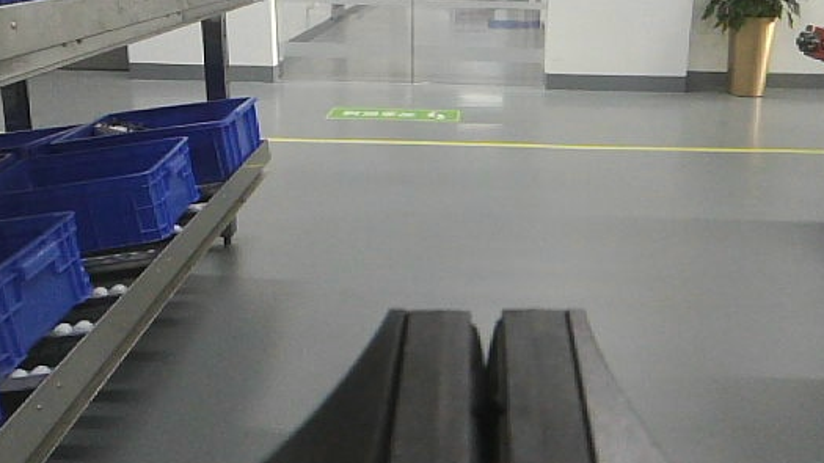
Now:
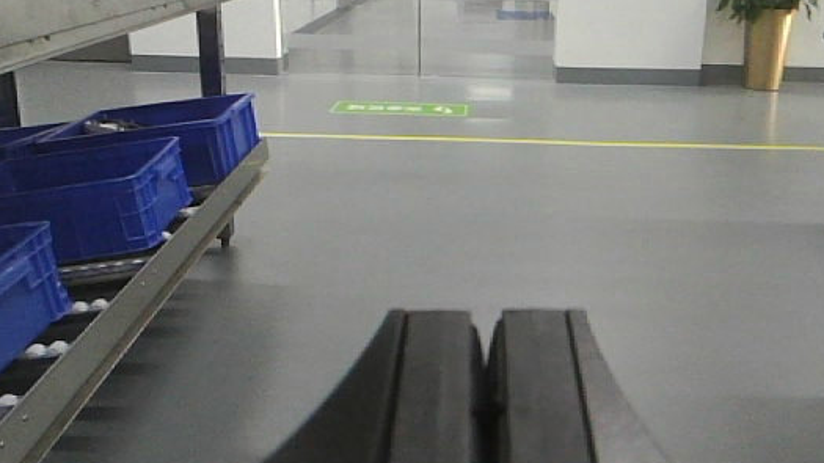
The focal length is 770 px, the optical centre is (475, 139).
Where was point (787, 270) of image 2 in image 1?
[764, 264]
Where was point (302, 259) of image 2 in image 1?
[302, 256]
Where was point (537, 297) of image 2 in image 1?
[527, 290]
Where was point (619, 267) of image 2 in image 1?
[605, 262]
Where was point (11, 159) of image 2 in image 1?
[27, 158]
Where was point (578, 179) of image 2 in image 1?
[567, 181]
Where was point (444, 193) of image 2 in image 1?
[438, 194]
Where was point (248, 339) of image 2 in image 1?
[253, 329]
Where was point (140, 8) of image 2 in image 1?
[157, 16]
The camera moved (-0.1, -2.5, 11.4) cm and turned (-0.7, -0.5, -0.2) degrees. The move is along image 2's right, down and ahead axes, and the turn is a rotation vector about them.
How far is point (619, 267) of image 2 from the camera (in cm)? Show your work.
In image 1: (605, 262)
Lens distortion: small
Without the rotation = (605, 262) rotated by (0.7, 0.5, 0.2) degrees = (611, 253)
Disparity in y = 253 - 267 = -14 px
Pixels from centre = 253 - 139 = 114 px
Depth = (focal length · move down - pixels from centre · move ahead) / disparity = (770 · (-2.5) - 114 · 11.4) / (-14) = (-1925 - 1299.6) / (-14) = -3224.6 / (-14) = 230.3 cm
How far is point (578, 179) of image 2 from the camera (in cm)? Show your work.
In image 1: (567, 181)
Lens distortion: small
Without the rotation = (567, 181) rotated by (0.7, 0.5, 0.2) degrees = (574, 172)
Disparity in y = 172 - 179 = -7 px, too small to triangulate
Estimated depth ≈ 310.1 cm
